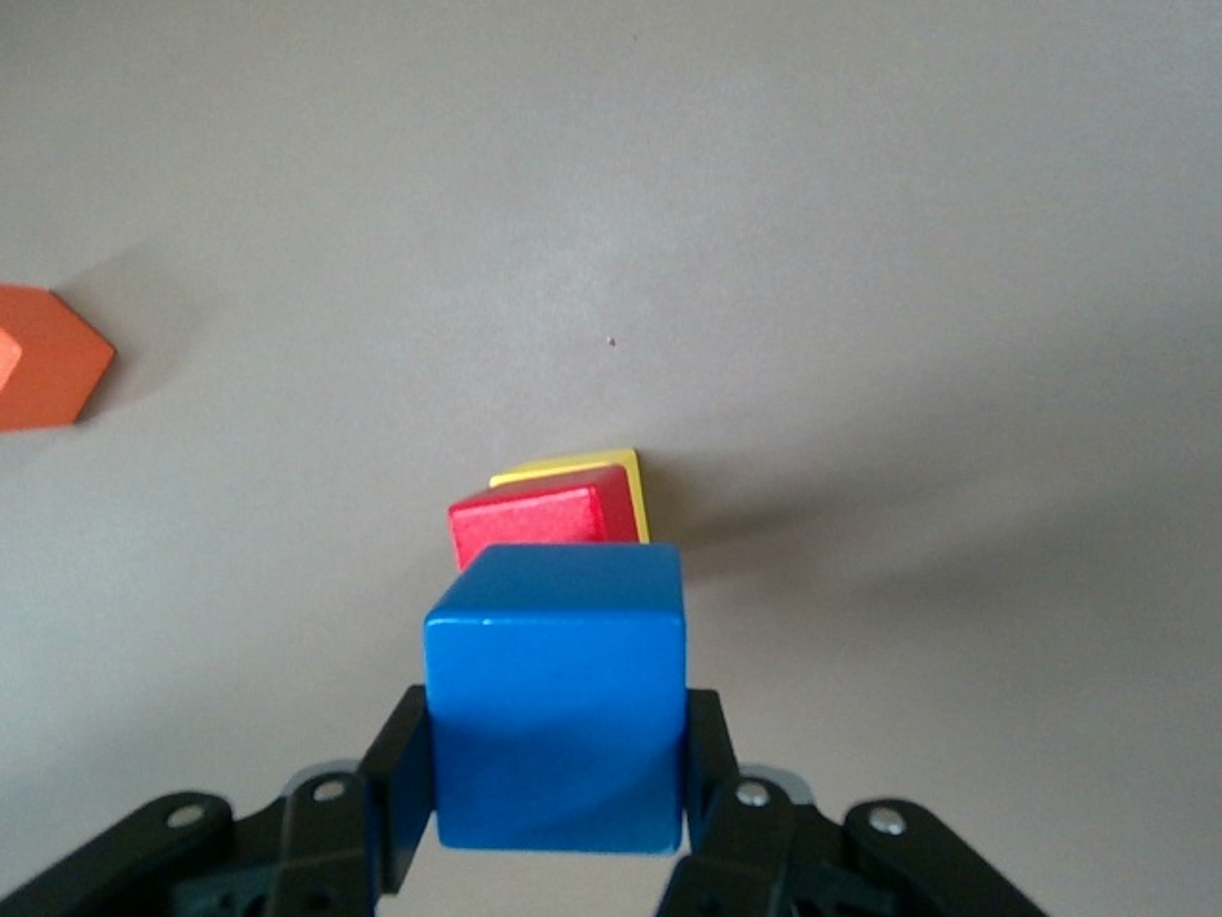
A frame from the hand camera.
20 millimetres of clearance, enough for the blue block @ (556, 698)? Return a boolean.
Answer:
false
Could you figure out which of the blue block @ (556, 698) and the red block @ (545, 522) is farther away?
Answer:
red block
